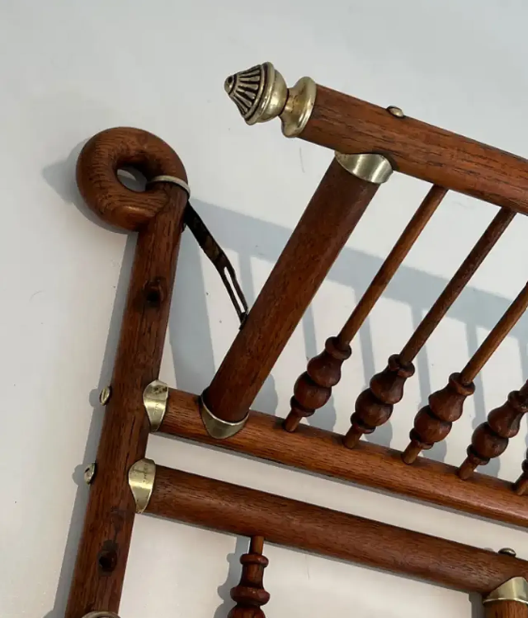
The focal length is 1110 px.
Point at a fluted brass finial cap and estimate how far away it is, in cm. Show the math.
Location: (272, 97)
Edges: (225, 81), (310, 112)
Size in pixels = √((310 − 225)² + (112 − 81)²) = 90 px
Actual size ≈ 4.3 cm
Depth = focal length × actual size / size in pixels = 1110 × 4.3 / 90 = 53.0 cm
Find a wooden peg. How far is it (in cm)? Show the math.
Location: (339, 346)
Edges: (287, 429), (441, 186)
Size in pixels = √((441 − 287)² + (429 − 186)²) = 288 px
Actual size ≈ 17.1 cm
Depth = focal length × actual size / size in pixels = 1110 × 17.1 / 288 = 65.9 cm
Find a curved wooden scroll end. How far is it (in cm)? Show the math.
Location: (109, 182)
Edges: (96, 213), (156, 137)
Size in pixels = √((156 − 96)² + (213 − 137)²) = 97 px
Actual size ≈ 6.4 cm
Depth = focal length × actual size / size in pixels = 1110 × 6.4 / 97 = 73.2 cm
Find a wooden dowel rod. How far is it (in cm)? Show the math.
Location: (288, 292)
Edges: (218, 418), (354, 175)
Size in pixels = √((354 − 218)² + (418 − 175)²) = 278 px
Actual size ≈ 15.0 cm
Depth = focal length × actual size / size in pixels = 1110 × 15.0 / 278 = 59.9 cm
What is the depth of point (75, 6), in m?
0.840
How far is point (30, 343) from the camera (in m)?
0.702
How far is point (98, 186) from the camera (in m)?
0.718
